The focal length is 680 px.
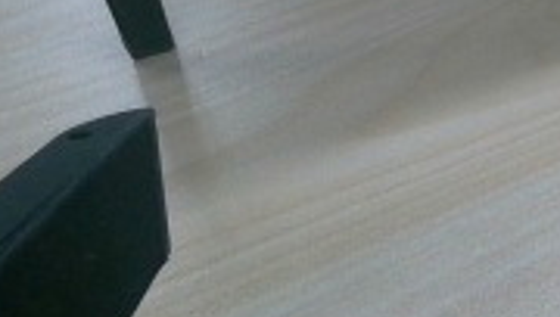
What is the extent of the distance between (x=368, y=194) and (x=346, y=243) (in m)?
0.02

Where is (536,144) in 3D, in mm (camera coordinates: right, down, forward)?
(83, -4, 210)

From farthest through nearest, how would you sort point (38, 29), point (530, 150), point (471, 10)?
point (38, 29)
point (471, 10)
point (530, 150)

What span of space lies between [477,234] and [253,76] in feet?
0.34

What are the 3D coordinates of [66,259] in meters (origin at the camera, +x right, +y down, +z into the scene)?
(-0.022, 0.011, 0.079)

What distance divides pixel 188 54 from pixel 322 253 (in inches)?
4.21

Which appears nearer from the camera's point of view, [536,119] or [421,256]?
[421,256]

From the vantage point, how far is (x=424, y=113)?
0.744ft

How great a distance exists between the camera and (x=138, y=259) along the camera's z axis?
0.10 meters

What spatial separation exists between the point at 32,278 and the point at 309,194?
141 millimetres

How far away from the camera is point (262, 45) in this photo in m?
0.26

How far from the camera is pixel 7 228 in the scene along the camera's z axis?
0.241 ft

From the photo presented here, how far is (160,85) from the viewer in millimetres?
255

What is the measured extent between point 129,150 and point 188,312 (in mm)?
107

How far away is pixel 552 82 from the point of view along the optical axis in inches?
8.98

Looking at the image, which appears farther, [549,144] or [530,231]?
[549,144]

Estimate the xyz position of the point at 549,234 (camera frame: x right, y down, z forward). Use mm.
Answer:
(77, 22, 187)

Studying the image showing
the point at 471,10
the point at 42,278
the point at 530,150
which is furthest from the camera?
the point at 471,10

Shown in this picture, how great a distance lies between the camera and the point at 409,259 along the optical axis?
7.48 inches

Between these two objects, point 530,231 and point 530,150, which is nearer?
point 530,231

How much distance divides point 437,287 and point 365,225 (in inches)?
1.13

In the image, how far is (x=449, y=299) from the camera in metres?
0.18

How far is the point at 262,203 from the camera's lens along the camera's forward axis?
211 mm
